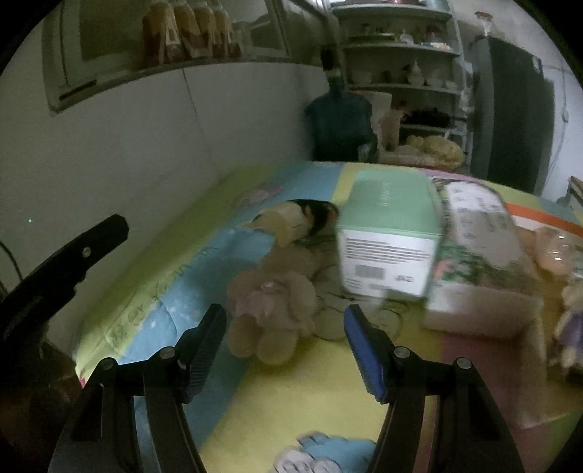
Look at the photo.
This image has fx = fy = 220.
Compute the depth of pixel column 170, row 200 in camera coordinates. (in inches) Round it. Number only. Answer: 13
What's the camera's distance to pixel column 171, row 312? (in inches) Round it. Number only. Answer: 7
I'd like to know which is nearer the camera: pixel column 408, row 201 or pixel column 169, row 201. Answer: pixel column 408, row 201
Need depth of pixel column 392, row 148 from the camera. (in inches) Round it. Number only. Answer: 42
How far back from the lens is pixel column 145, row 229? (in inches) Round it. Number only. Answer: 12
